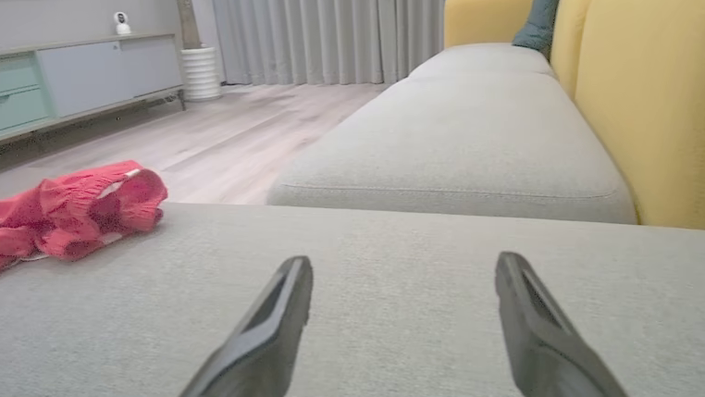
I want to know how far point (x=658, y=340) is from point (x=213, y=144). (Unit: mm) Leave out the unit.

2307

Point (x=65, y=240) or point (x=335, y=35), which one's closer?

point (x=65, y=240)

How big is the depth gap between point (x=379, y=101) and point (x=6, y=215) in mm? Leave out the unit.

739

How much distance lies between point (x=335, y=35) and point (x=650, y=207), point to point in mm? Leave out the unit.

3650

